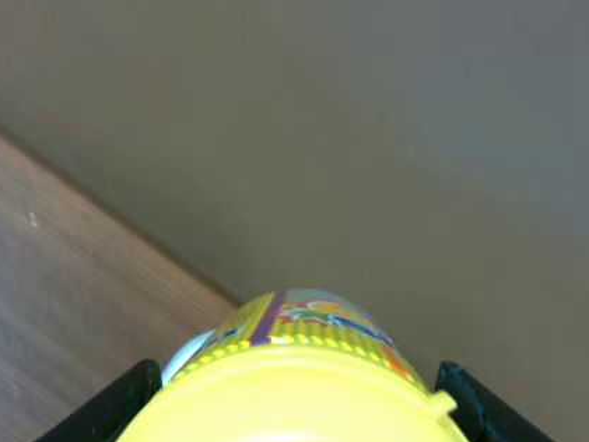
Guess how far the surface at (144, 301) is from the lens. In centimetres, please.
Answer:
Around 25.7 cm.
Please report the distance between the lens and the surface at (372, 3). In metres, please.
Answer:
Around 0.170 m.
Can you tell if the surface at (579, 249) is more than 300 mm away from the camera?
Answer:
No.
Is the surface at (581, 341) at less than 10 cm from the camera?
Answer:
No.
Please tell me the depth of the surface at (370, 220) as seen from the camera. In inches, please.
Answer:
Around 8.9 in.
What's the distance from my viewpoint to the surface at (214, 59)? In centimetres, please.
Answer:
Around 21.2 cm.
